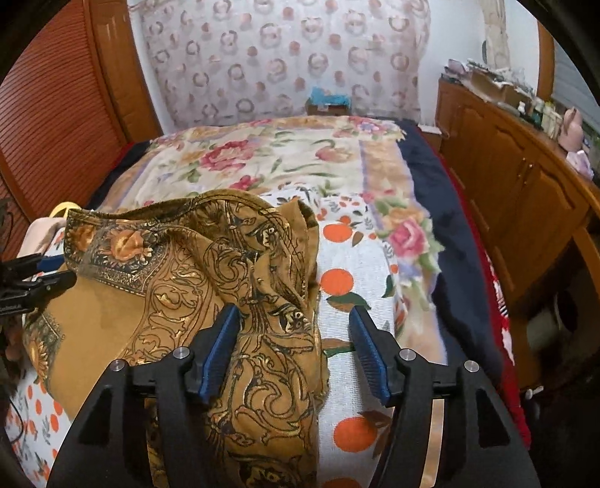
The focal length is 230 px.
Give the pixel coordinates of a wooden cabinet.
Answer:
[525, 188]

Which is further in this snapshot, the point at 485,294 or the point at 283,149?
the point at 283,149

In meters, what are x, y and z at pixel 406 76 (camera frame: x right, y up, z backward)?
(0.831, 1.276, -1.198)

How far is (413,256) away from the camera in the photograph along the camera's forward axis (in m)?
0.46

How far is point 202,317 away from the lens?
0.393 feet

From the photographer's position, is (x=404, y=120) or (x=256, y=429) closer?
(x=256, y=429)

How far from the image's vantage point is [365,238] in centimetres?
16.6

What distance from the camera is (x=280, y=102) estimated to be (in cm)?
157.6

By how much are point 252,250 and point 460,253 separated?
0.52 meters

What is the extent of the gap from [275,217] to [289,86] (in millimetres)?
1820

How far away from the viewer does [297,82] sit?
1.43 meters

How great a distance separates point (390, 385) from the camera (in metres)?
0.06

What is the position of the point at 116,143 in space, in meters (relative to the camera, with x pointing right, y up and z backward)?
(-0.962, 0.572, -0.881)

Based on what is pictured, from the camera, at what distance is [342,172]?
0.71m

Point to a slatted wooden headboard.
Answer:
(49,124)

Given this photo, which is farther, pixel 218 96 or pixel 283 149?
pixel 218 96

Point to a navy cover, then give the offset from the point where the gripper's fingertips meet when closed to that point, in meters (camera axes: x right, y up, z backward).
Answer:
(442,225), offset (0.381, 0.097, -0.374)

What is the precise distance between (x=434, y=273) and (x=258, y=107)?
179.5 cm

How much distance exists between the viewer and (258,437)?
6.2 centimetres

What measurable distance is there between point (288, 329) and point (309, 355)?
0.052 feet
